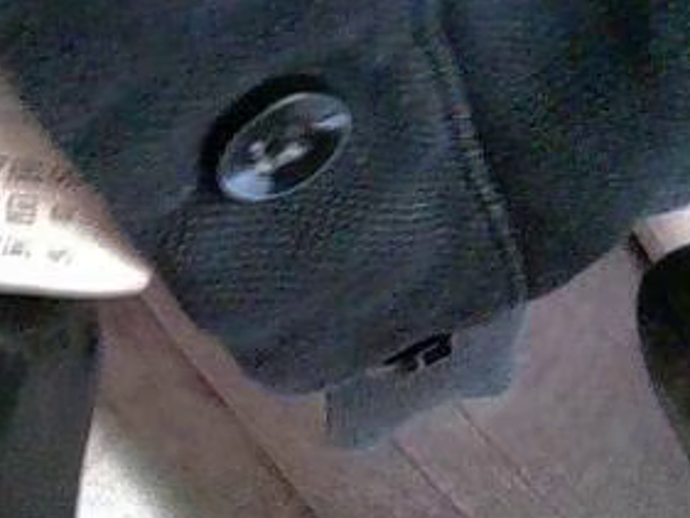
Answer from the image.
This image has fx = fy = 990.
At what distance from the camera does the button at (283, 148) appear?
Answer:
7.8 centimetres
